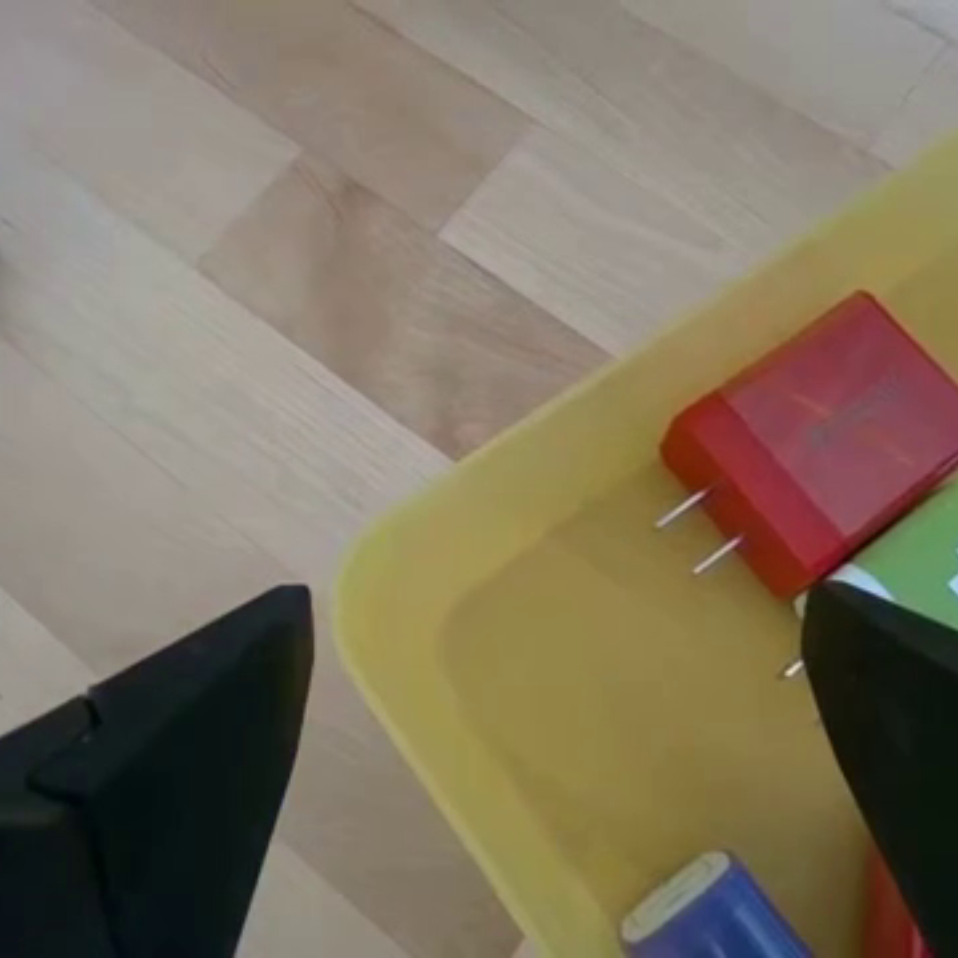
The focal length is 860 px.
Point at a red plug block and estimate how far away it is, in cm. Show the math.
Position in the image: (831, 435)
Opposite edges: (717, 524), (927, 356)
Apparent size = √((927 − 717)² + (524 − 356)²) = 269 px
Real size ≈ 5.9 cm
Distance from the camera = focal length × real size / apparent size = 860 × 5.9 / 269 = 18.9 cm
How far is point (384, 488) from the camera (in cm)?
21.5
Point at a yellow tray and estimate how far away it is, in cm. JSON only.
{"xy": [520, 639], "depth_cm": 20.3}
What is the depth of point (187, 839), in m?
0.072
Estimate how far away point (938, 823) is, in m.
0.080
